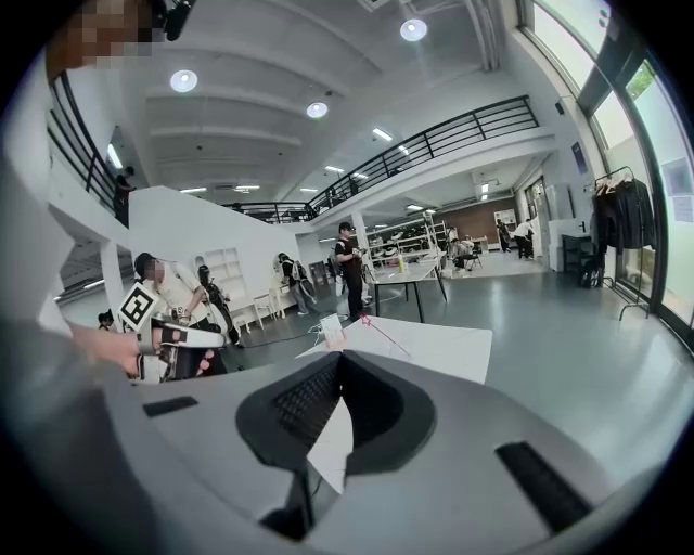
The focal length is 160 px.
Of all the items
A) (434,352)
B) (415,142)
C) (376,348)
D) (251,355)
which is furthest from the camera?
(415,142)

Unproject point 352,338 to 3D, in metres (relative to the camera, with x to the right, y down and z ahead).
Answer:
(0.037, 0.328, 0.795)

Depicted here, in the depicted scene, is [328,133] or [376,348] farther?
[328,133]

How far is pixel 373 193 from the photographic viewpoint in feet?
14.195

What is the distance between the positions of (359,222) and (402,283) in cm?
373.4

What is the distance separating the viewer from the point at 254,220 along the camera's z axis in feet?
12.388

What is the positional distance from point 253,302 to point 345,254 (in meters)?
2.349

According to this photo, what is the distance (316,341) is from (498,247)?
665.3cm

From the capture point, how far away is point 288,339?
257.9cm

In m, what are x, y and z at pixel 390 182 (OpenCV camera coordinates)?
(1.177, -2.383, 3.870)

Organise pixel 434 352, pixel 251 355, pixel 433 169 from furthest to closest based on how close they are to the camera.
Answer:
pixel 433 169 → pixel 251 355 → pixel 434 352

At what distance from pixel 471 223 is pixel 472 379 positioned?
6.723m

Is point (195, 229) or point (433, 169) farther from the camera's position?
point (433, 169)

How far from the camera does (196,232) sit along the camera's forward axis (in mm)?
2757

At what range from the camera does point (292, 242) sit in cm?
464.0

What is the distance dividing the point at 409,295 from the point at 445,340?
2.892 m

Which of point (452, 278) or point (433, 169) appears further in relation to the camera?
point (452, 278)

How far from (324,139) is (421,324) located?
661.7cm

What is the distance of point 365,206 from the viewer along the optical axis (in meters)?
4.667

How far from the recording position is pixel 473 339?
1.680ft

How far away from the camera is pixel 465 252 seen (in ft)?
15.065

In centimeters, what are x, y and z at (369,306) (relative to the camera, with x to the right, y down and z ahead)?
(47.7, 65.4, 326.4)

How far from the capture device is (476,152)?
2.345 metres
